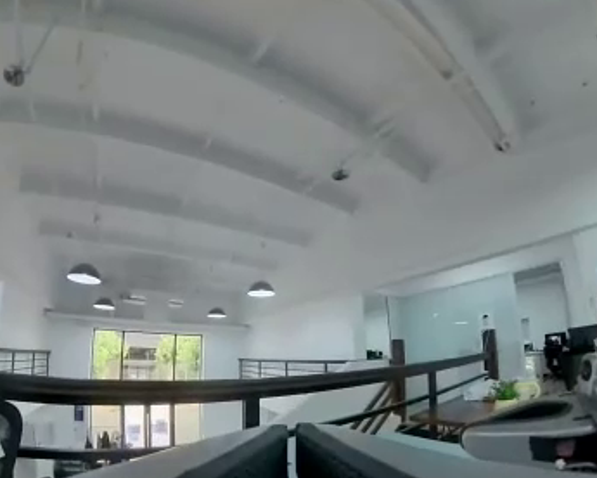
please estimate depth for the spot at pixel (442, 186)
Use meters. Just the number.
3.84

Does the gap between the lens and the spot at pixel (177, 129) exceed 2.4 m? True or false?
True.

Tell me the distance from the camera to the spot at pixel (431, 200). Use meters. Just the number.
3.93

Tell me how far into the scene the spot at pixel (426, 272) sits, measured from the camera. Use meters. Just the number.
3.67

Between the spot at pixel (442, 186) and the spot at pixel (269, 210), how far is it? Use meters. Just the number.
3.01

camera to the spot at pixel (68, 222) distance pls
Use meters. Just the number.
4.00

So how far away from us is the spot at pixel (362, 239) in this picture? Use meters. Just the number.
4.83

